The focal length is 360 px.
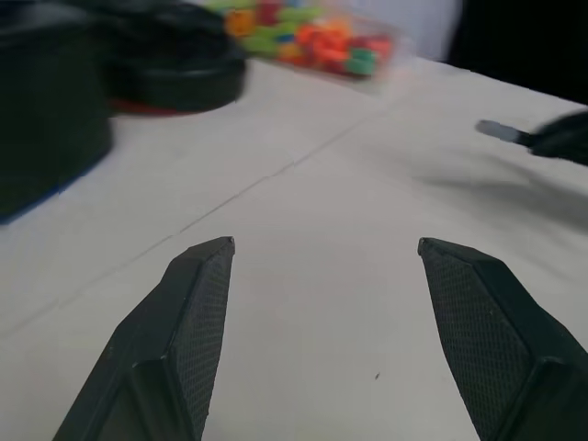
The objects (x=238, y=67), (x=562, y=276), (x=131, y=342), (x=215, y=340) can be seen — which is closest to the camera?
(x=131, y=342)

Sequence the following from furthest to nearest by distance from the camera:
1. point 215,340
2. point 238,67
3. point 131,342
point 238,67, point 215,340, point 131,342

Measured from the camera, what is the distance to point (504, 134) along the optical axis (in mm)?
304

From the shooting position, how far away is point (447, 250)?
90 mm

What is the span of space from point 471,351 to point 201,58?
366 mm

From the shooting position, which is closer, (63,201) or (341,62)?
(63,201)

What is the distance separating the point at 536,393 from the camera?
0.191ft

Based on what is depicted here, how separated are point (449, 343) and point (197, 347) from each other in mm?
57

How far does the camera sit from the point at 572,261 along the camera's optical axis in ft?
0.86

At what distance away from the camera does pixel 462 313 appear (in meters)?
0.08

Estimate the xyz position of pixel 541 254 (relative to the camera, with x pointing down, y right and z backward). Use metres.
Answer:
(0.024, 0.183, -0.265)

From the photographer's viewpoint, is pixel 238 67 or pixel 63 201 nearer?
pixel 63 201

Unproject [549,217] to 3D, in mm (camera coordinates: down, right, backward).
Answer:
(-3, 215, -302)

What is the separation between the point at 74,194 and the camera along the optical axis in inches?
10.82

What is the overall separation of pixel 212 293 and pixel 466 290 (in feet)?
0.18

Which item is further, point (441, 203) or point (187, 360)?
point (441, 203)

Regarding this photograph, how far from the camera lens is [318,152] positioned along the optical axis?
1.182 feet

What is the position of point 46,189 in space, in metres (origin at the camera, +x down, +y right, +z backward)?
(-0.024, -0.184, -0.266)

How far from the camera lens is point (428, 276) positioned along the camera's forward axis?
3.90 inches

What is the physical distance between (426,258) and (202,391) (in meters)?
0.07

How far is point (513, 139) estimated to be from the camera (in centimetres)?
29.9

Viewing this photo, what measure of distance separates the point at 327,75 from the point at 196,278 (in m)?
0.48
